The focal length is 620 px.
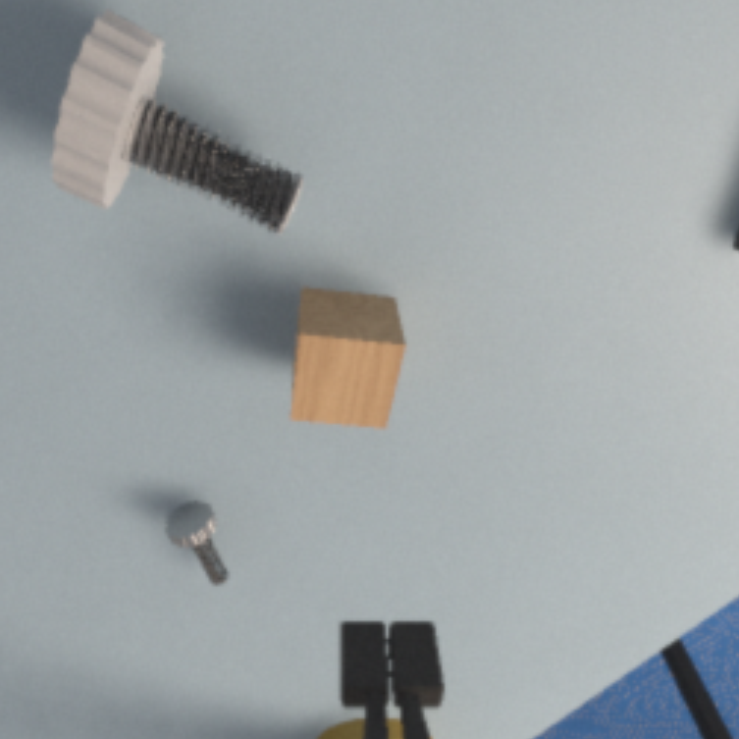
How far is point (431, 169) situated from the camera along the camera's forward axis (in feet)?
0.716

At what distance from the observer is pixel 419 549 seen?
0.320m

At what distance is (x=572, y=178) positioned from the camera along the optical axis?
0.224 metres

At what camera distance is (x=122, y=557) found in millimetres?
309

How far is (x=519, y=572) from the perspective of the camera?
33.6 centimetres

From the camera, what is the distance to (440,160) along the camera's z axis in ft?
0.712

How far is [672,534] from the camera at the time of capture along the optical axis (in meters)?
0.326

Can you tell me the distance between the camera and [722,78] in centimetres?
21.2

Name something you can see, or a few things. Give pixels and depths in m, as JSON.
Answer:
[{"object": "cube", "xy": [345, 357], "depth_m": 0.212}, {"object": "bolt", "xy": [151, 133], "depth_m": 0.175}]
